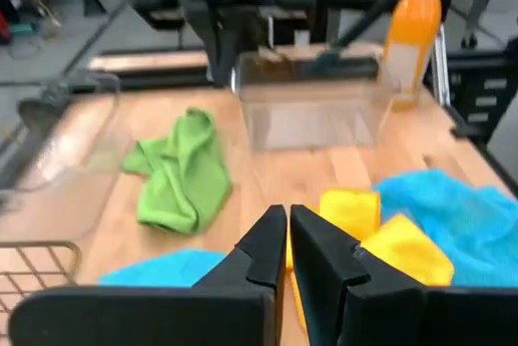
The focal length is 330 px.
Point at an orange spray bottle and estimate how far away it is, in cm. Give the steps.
Location: (414, 26)
Endpoints: (387, 39), (431, 50)
Size in the image = √((431 - 387)² + (50 - 39)²) = 45 px
Actual size ≈ 7.3 cm
Depth = focal length × actual size / size in the image = 330 × 7.3 / 45 = 53.5 cm
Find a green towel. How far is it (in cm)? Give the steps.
Location: (187, 189)
Endpoints: (144, 183), (223, 162)
Size in the image = √((223 - 144)² + (183 - 162)²) = 82 px
Actual size ≈ 11.5 cm
Depth = focal length × actual size / size in the image = 330 × 11.5 / 82 = 46.3 cm
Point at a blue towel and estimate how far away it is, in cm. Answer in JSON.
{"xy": [483, 227], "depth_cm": 36.5}
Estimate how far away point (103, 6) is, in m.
4.048
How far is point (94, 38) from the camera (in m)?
3.317
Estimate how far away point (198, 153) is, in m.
0.458
